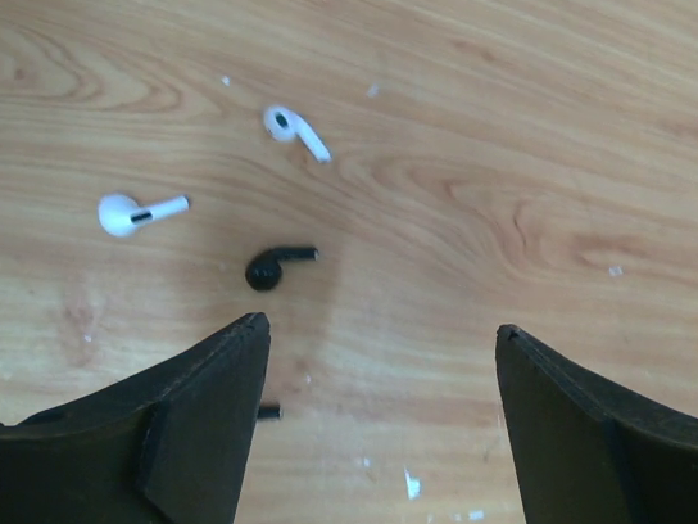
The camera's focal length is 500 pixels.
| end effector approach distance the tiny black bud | 0.054 m |
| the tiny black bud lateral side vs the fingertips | Left |
